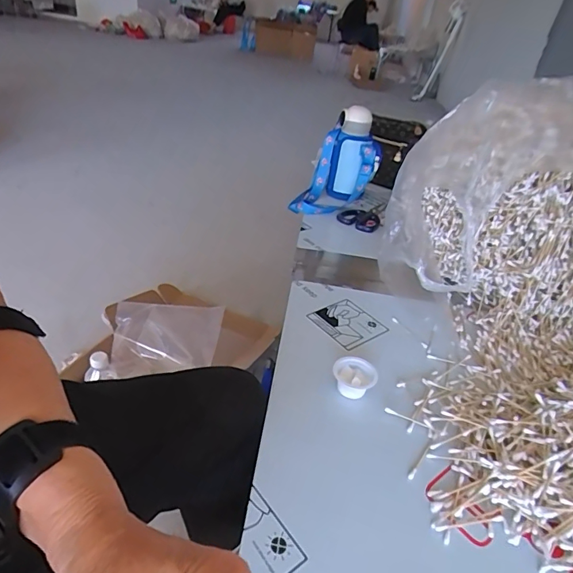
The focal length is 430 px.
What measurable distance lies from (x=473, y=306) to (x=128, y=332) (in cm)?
82.3

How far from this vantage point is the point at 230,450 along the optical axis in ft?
1.530

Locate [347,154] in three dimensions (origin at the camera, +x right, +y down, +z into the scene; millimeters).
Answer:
(144, -311, 1014)

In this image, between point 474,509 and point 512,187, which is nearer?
point 474,509

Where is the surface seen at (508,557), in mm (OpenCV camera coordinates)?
(203, 248, 395)

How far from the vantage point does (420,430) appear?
499 mm

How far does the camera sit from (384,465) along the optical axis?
458mm

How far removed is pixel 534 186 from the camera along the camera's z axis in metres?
0.668

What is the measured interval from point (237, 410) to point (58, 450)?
269 mm

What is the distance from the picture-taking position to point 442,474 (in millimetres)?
452

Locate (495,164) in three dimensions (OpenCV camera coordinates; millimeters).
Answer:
(325, -189, 670)

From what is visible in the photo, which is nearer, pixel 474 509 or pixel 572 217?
pixel 474 509

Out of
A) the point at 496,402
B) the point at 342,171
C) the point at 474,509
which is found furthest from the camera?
the point at 342,171

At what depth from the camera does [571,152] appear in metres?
0.616

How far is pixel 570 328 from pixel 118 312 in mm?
972

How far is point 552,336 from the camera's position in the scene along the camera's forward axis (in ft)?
2.097

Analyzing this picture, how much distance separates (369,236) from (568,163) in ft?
1.241

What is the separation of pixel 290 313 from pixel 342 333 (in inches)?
3.41

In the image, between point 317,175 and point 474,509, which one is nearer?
point 474,509

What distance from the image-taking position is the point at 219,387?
19.65 inches

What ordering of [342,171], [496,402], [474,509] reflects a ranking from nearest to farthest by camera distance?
[474,509], [496,402], [342,171]

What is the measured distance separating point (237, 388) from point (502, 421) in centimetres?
30.0

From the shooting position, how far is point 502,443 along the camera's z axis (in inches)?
18.26
